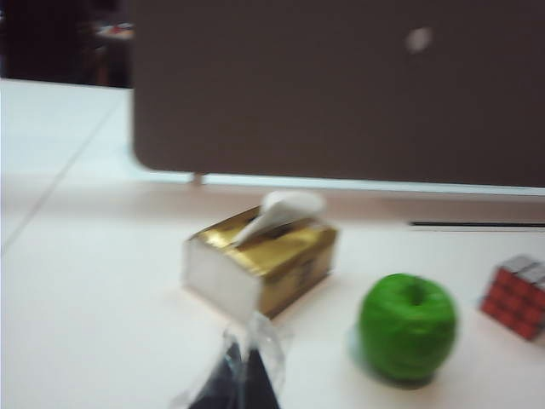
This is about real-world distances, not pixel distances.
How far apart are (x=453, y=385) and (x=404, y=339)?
75 mm

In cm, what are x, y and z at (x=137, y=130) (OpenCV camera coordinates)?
(-20.5, -10.8, 56.0)

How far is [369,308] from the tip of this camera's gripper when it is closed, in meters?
0.241

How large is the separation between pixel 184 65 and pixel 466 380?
0.490 metres

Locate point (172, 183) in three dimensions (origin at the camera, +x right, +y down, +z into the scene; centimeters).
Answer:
(-17.2, -3.5, 62.0)

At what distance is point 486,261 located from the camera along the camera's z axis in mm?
523

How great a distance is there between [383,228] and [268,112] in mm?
245

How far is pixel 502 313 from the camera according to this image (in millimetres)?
399

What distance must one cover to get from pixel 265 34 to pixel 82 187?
342 millimetres

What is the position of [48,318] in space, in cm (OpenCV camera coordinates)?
(-19.7, 9.6, 33.1)

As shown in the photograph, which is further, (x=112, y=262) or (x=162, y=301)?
(x=112, y=262)

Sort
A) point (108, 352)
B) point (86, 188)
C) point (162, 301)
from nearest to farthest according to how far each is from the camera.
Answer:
point (108, 352), point (162, 301), point (86, 188)

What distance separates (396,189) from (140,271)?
496mm

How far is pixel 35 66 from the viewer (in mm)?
2175

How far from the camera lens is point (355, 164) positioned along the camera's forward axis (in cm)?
66.6

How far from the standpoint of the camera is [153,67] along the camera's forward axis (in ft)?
1.723

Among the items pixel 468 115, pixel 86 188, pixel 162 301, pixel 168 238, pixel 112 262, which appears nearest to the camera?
pixel 162 301

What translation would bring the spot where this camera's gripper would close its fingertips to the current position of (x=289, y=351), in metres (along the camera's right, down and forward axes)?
(0.018, 0.087, 0.237)

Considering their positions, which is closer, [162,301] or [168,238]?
[162,301]

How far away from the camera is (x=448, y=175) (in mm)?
719

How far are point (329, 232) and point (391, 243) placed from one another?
6.20 inches

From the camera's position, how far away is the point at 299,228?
0.405 metres

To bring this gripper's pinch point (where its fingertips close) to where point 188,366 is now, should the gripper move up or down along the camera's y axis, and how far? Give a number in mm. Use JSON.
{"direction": "down", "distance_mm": 88}

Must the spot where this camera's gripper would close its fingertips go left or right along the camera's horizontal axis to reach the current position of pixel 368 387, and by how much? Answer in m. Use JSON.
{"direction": "right", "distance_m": 0.080}

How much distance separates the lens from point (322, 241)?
0.400m

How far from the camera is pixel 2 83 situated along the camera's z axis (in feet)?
3.555

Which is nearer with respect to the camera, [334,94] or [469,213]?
[334,94]
